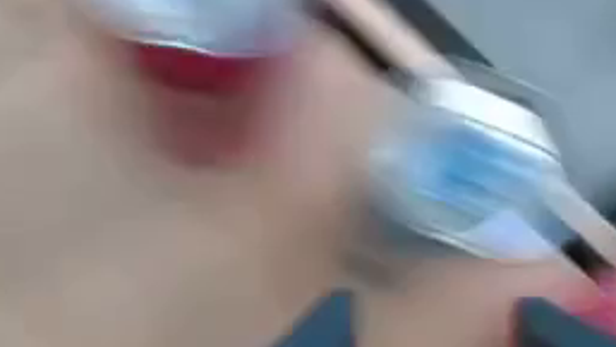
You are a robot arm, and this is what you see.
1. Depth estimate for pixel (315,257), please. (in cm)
33.6 cm.
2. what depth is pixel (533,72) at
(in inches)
43.4 in.
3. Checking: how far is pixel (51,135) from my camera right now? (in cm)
34.0 cm.
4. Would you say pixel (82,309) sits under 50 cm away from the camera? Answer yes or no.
Yes.
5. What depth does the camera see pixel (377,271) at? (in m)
0.337 m.
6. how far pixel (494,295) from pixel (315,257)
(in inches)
3.2 in.
